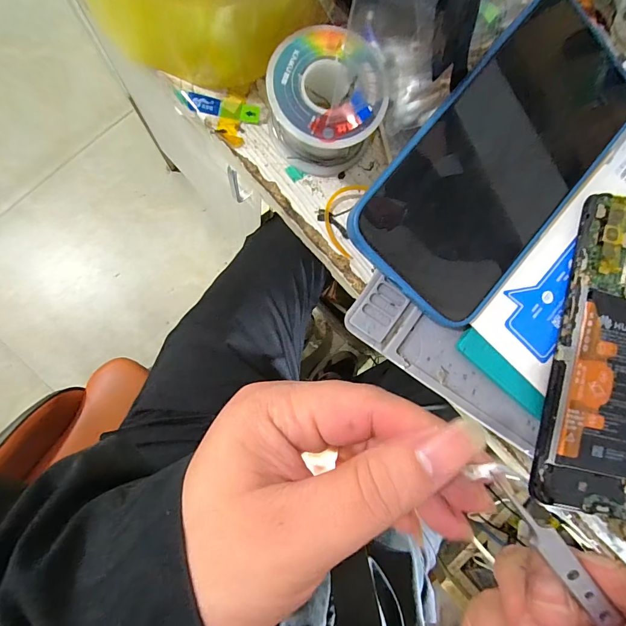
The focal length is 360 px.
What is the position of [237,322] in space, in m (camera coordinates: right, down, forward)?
(-0.087, 0.011, 0.412)

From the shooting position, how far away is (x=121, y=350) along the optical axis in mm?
884

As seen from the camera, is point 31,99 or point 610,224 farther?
point 31,99

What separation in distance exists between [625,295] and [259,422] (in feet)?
0.646

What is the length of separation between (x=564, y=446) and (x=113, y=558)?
0.652ft

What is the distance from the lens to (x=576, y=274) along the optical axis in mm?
185

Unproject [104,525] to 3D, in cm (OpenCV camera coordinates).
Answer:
(-7.2, 7.3, 12.4)

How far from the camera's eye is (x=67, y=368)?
2.855 feet

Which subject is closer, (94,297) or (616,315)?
(616,315)

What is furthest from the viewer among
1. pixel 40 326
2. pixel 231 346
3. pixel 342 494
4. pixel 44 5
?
pixel 44 5

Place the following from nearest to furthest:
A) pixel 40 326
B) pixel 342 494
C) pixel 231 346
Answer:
pixel 342 494 < pixel 231 346 < pixel 40 326

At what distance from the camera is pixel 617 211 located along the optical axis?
184mm

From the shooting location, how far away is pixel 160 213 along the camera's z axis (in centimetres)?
93.7

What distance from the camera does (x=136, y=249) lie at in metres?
0.922

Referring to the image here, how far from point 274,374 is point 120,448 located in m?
0.259

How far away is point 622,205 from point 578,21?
0.311 feet

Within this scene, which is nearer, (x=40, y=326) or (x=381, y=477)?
(x=381, y=477)

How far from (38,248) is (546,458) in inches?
41.11

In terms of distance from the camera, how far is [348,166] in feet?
0.625

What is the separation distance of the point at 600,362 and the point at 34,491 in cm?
25.8

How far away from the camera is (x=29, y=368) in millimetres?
847

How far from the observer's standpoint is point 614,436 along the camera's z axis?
7.01 inches

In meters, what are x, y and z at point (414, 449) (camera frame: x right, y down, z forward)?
(0.032, 0.043, 0.114)
